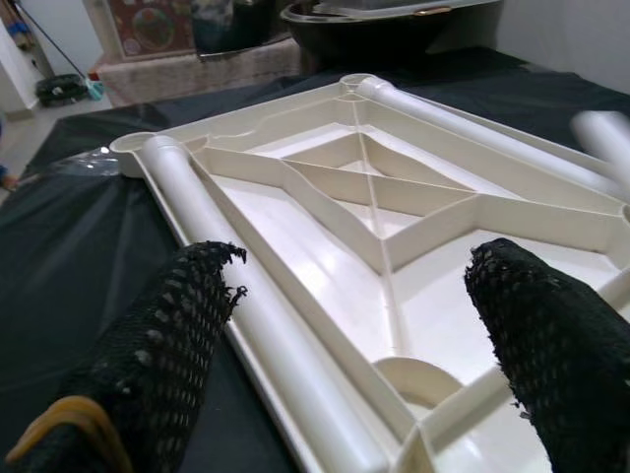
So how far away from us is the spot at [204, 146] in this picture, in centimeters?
41.0 centimeters
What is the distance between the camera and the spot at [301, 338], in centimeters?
20.4 centimeters
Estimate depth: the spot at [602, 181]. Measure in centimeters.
28.0 centimeters
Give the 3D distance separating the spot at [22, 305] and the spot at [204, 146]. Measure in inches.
8.3 inches
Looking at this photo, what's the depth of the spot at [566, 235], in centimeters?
26.2 centimeters
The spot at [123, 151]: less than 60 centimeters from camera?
Yes
